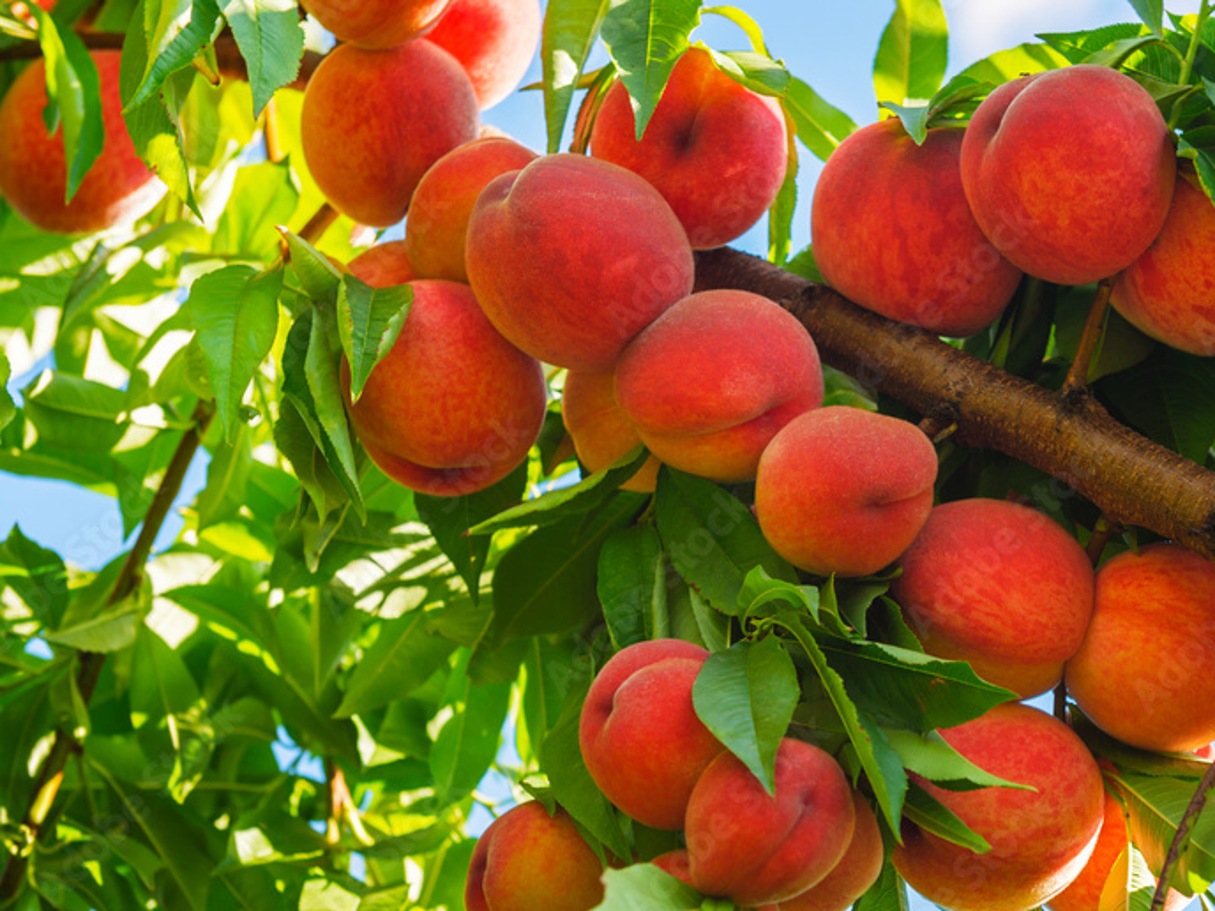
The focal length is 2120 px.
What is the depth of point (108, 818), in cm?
95.9
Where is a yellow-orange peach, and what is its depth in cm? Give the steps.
Location: (1009, 816)
Edges: (949, 908), (1067, 728)
Span in the image = sqrt((1067 - 949)**2 + (908 - 728)**2) = 215 px
True span ~ 7.0 cm
Distance from the camera = focal length * true span / span in the image = 2120 * 7.0 / 215 = 69.0 cm
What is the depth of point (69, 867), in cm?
95.3
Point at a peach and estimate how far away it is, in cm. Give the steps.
Location: (576, 258)
Edges: (468, 237), (693, 281)
Span in the image = sqrt((693 - 468)**2 + (281 - 237)**2) = 229 px
True span ~ 7.9 cm
Distance from the camera = focal length * true span / span in the image = 2120 * 7.9 / 229 = 73.1 cm
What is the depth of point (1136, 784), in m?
0.719
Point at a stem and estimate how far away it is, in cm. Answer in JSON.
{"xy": [1199, 809], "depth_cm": 63.7}
